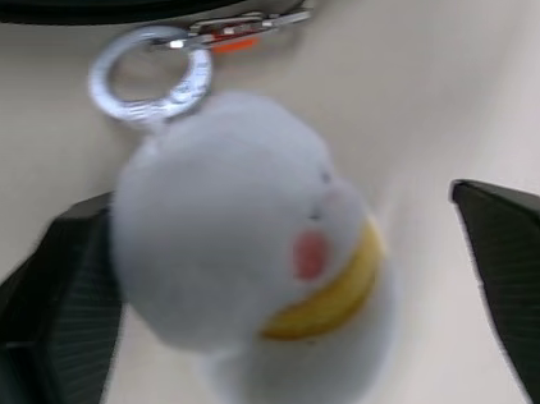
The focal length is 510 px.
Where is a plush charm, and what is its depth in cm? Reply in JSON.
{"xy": [252, 248], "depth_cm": 8.0}
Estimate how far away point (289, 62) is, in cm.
11.9
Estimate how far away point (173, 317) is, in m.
0.080
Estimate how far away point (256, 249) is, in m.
0.080
